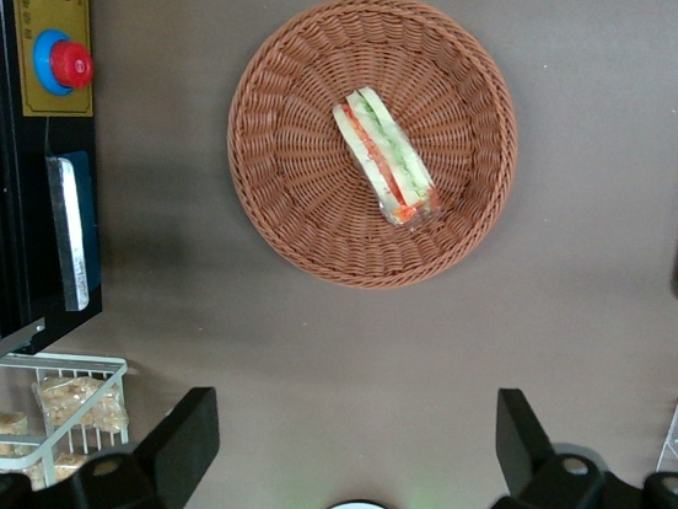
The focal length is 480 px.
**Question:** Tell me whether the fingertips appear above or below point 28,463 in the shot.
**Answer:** above

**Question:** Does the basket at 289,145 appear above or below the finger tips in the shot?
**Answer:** above

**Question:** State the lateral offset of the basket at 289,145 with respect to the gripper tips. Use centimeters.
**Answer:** 10.4 left

